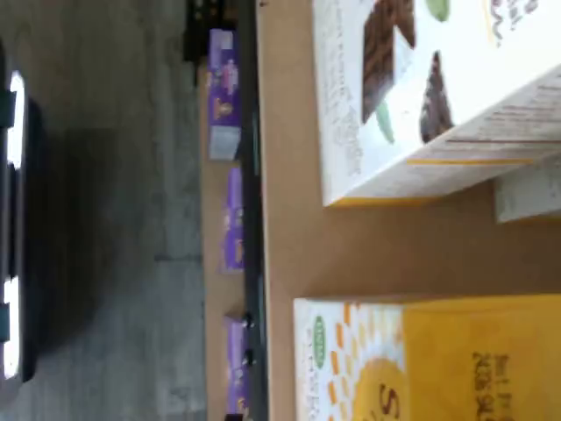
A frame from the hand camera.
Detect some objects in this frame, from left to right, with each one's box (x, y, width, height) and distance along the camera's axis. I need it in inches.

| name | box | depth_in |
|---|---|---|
| purple box | [207, 29, 34, 132] | 29.2 |
| purple box | [223, 168, 21, 104] | 28.8 |
| purple box | [224, 318, 25, 98] | 27.4 |
| yellow and white box | [295, 296, 266, 125] | 4.9 |
| yellow and white box | [312, 0, 249, 205] | 6.1 |
| white cardboard box | [495, 155, 66, 68] | 9.9 |

